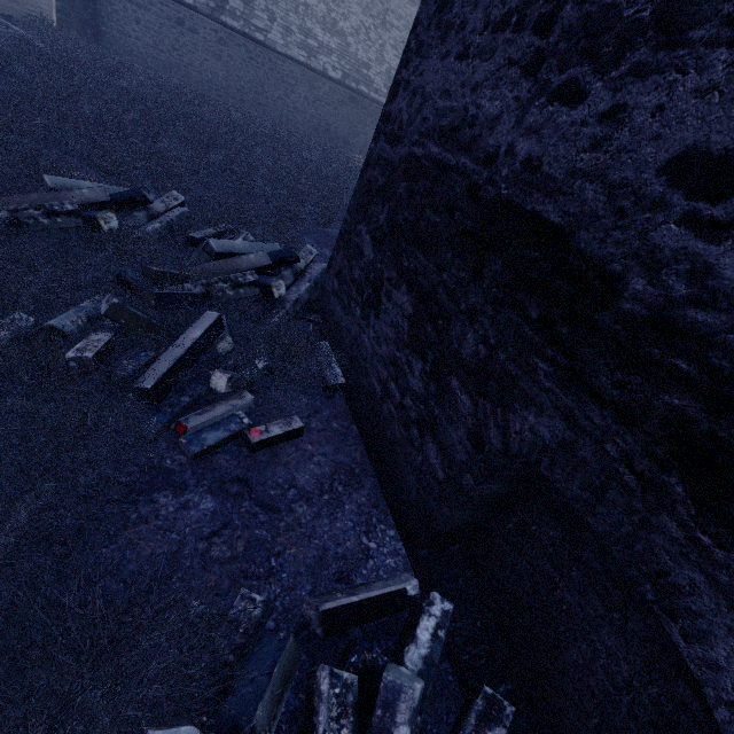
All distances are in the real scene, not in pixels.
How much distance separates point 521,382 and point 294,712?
2120mm

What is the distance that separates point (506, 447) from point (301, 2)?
987 inches

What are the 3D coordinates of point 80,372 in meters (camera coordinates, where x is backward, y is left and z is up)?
(-2.56, 2.00, -0.04)

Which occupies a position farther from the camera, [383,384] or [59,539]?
[383,384]

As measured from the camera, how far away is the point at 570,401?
1782 millimetres

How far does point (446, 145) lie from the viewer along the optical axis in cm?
279

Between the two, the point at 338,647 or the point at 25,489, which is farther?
the point at 338,647

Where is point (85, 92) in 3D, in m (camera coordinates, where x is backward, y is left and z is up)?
(-8.05, 6.17, 6.02)

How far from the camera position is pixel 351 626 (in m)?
2.21

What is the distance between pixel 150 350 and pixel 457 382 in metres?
2.51

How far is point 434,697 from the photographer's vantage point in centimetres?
220

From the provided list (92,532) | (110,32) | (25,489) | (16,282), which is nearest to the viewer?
(25,489)

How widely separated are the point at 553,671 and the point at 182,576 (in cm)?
221

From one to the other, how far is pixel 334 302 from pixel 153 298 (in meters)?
1.95

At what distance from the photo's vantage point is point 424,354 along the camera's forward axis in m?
2.83

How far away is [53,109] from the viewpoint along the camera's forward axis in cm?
650

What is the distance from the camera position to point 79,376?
256 cm

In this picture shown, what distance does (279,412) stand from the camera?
138 inches

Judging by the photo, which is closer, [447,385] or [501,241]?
[501,241]

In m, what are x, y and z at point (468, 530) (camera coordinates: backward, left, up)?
(-2.77, -0.77, -1.23)

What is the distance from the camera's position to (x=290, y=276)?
4973 mm

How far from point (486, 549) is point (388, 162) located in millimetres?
3543

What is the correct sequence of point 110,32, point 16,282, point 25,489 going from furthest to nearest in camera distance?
1. point 110,32
2. point 16,282
3. point 25,489
